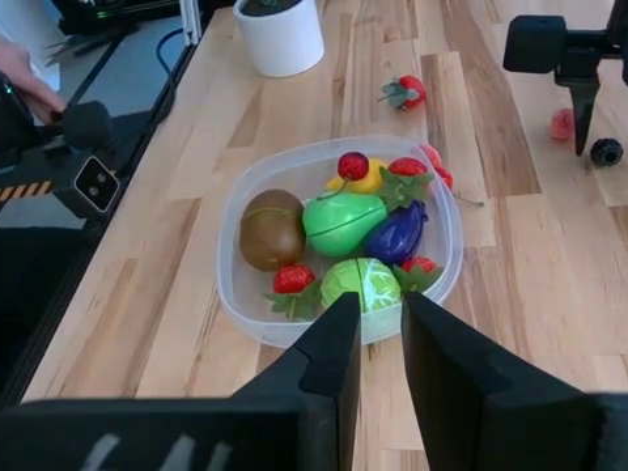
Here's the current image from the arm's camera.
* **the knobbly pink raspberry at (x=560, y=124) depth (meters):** 0.36
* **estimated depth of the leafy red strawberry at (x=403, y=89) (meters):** 0.42
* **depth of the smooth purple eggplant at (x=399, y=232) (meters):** 0.28
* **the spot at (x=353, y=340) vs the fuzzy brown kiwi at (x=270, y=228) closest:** spot at (x=353, y=340)
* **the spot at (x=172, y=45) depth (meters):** 0.65
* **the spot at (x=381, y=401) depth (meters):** 0.27
